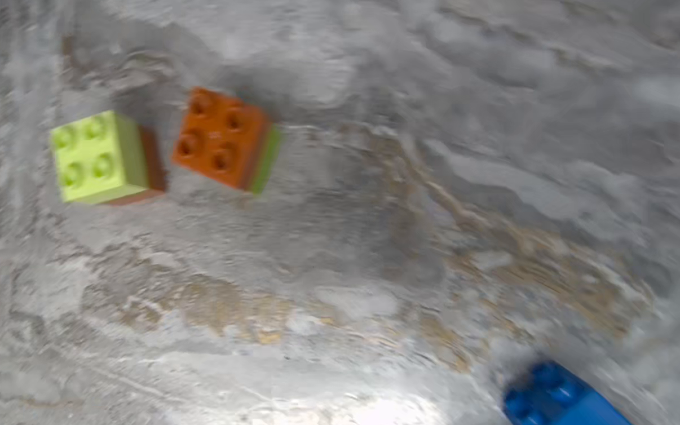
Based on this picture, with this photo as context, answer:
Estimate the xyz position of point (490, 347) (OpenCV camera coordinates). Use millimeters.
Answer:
(69, 59, 181)

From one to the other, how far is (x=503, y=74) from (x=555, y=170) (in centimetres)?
4.6

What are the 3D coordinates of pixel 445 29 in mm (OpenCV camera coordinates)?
(46, -77, 191)

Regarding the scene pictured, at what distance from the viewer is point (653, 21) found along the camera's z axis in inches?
7.28

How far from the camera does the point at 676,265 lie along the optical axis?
0.178 m

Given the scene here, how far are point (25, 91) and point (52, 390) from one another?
0.164 metres

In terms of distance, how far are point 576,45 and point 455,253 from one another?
0.318ft

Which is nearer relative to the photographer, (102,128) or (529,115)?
(102,128)

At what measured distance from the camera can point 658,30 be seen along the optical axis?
7.27 inches

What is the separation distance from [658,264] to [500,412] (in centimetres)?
8.9

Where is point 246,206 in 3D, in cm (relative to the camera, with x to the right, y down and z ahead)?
(-4.9, -0.3, 19.3)

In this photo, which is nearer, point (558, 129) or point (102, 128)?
point (102, 128)

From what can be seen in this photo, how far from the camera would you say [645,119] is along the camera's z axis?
183 mm

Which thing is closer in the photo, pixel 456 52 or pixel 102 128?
pixel 102 128

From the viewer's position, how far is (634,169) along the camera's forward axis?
0.182 meters

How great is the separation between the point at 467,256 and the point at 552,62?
8.6cm

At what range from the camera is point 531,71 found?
0.187 metres

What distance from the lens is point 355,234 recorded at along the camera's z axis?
0.617 feet

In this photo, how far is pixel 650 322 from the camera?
0.178 m

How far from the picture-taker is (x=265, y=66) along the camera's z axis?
0.196 meters

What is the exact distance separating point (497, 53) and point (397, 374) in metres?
0.145
